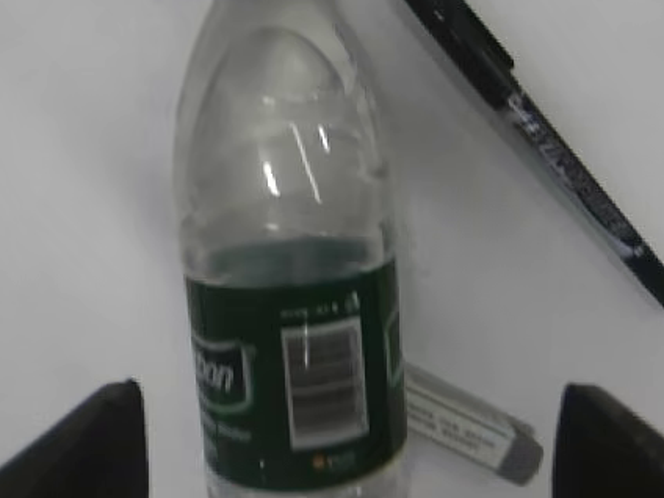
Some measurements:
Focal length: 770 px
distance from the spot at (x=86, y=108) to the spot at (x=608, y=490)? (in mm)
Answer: roughly 185 millimeters
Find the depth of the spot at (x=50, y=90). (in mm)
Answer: About 228 millimeters.
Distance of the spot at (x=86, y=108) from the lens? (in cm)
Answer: Roughly 23.0 centimeters from the viewpoint.
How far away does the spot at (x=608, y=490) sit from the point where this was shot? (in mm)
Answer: Depth: 99 millimeters.
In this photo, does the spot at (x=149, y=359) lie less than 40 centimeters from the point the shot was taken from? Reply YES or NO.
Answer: YES
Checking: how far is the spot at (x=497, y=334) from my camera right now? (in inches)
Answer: Roughly 10.1 inches.
